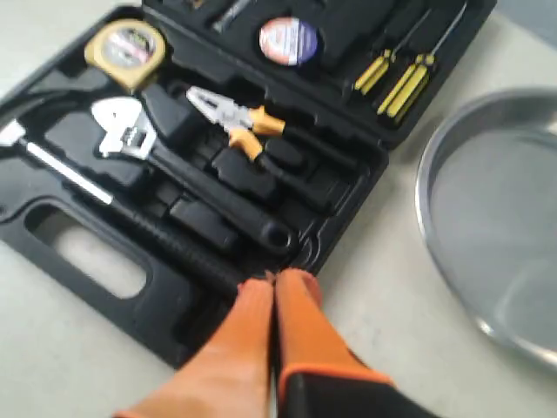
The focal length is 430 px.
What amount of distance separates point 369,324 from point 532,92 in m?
0.238

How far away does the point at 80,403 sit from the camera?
272mm

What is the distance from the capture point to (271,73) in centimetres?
35.8

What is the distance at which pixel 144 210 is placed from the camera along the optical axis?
0.306 meters

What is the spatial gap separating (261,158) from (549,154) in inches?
10.06

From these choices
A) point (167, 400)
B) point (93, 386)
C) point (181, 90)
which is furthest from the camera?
point (181, 90)

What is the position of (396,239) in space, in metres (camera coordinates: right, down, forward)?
(0.093, 0.037, 0.336)

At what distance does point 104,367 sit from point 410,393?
0.203m

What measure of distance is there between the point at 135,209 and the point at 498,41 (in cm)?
38.9

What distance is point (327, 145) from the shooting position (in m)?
0.338

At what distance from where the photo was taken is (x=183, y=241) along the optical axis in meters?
0.296

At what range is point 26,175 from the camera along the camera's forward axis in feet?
1.030

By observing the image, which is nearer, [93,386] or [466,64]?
[93,386]

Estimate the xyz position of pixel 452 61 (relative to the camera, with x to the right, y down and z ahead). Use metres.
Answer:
(0.160, -0.118, 0.394)

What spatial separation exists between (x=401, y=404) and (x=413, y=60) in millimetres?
379

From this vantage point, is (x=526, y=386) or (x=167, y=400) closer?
(x=167, y=400)

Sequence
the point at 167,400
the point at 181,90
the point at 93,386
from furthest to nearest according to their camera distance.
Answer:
the point at 181,90
the point at 93,386
the point at 167,400

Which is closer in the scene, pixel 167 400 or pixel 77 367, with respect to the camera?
pixel 167 400

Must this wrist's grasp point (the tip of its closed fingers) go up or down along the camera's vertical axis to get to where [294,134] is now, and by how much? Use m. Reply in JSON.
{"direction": "up", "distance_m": 0.077}

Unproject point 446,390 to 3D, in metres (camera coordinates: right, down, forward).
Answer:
(0.114, 0.134, 0.292)

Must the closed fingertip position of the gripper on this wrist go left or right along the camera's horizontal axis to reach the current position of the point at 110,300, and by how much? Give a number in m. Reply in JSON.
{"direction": "left", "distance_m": 0.108}

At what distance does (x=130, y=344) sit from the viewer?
0.943 feet

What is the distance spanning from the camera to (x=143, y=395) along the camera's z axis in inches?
10.88

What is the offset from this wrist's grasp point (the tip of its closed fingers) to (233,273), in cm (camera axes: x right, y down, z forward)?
(-2.9, 2.4, 17.1)

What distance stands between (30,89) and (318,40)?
0.242 meters

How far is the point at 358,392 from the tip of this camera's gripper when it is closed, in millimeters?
57

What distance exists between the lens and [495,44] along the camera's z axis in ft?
1.434
